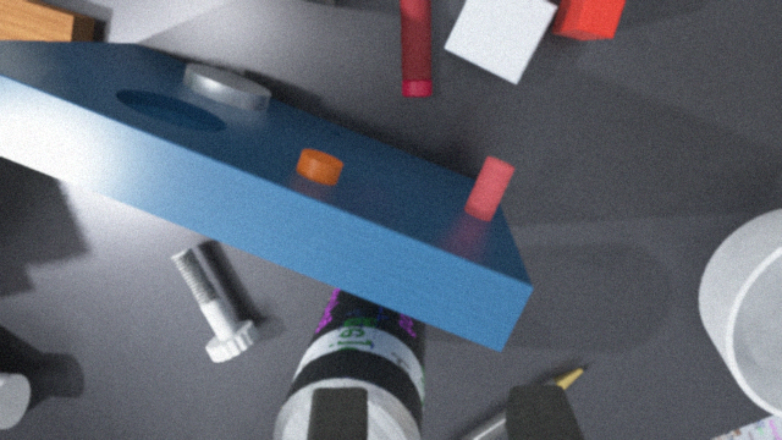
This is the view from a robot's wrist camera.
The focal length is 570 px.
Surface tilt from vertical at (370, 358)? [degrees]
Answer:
0
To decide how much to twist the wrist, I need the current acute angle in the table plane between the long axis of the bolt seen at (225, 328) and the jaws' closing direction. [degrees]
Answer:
64
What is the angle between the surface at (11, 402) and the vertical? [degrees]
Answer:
0
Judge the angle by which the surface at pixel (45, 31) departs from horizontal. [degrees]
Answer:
0
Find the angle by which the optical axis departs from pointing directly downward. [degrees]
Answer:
17
